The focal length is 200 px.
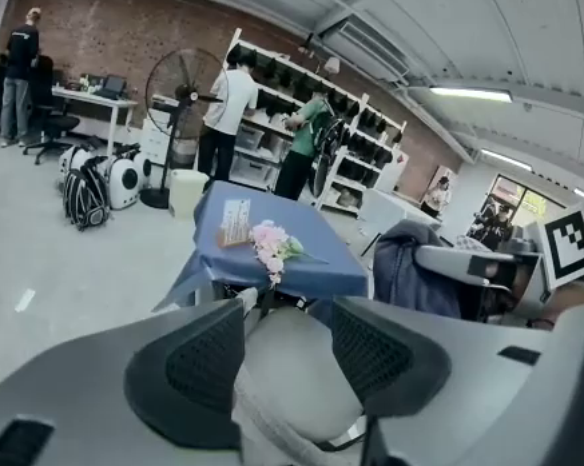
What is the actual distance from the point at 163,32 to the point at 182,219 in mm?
2736

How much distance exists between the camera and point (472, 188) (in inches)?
178.89

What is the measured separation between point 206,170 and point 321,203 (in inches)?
78.59

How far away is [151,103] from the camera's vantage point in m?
1.93

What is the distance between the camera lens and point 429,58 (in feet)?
6.34

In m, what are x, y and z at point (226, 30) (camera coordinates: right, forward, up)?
(-0.937, 1.913, 2.840)

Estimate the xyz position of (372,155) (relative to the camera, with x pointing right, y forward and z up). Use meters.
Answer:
(1.351, 3.065, 1.264)

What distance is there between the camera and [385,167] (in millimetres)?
3342

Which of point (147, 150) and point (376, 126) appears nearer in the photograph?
point (147, 150)

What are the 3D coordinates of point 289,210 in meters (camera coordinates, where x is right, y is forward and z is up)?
(-0.014, 1.038, 0.117)

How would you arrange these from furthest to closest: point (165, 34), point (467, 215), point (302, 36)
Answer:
point (467, 215), point (302, 36), point (165, 34)

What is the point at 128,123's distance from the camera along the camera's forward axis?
6.876ft

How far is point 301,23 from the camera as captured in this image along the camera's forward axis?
215.1 cm

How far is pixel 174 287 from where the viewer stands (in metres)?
0.58

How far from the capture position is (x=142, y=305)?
91.6cm

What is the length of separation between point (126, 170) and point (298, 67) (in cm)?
226.7

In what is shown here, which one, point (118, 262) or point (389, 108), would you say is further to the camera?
point (389, 108)

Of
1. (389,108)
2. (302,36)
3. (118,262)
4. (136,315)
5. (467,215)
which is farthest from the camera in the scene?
(467,215)

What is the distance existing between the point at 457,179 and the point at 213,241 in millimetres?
6926

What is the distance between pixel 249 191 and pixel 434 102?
4.60 m

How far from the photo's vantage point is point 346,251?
871 millimetres

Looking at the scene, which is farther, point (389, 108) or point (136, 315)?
point (389, 108)

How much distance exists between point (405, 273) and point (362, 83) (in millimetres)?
3992
